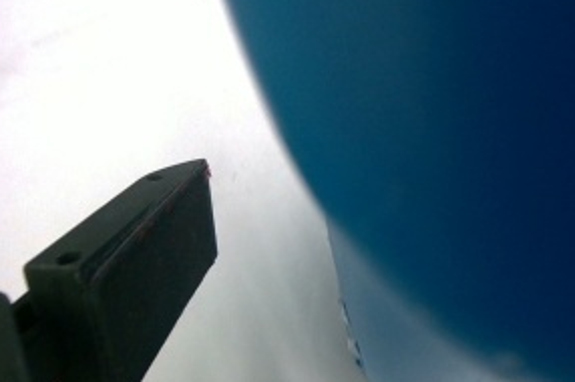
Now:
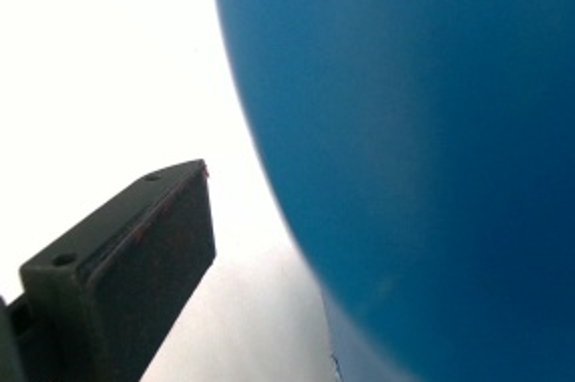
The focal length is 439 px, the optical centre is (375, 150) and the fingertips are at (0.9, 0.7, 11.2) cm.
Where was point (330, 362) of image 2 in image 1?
[340, 308]
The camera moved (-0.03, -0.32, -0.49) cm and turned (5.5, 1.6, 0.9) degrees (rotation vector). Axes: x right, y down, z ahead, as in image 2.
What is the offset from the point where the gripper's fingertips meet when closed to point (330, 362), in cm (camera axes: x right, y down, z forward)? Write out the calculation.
Match in image 1: (340, 308)
Lens distortion: small
Corrected for the turn = (340, 308) rotated by (-5.5, -1.6, -0.9) degrees = (329, 359)
Parallax in y = 359 - 362 = -3 px, too small to triangulate
Estimated depth: about 15.4 cm
Right of the camera = (x - centre x) * depth / focal length = (330 - 375) * 15.4 / 439 = -1.6 cm
Down from the camera = (y - centre y) * depth / focal length = (362 - 150) * 15.4 / 439 = 7.4 cm
From the fingertips = (right, down, depth) - fingertips = (-1.6, 7.4, 15.4) - (0.9, 0.7, 11.2) = (-2.5, 6.7, 4.2) cm
Is that point where the fingertips would close? no
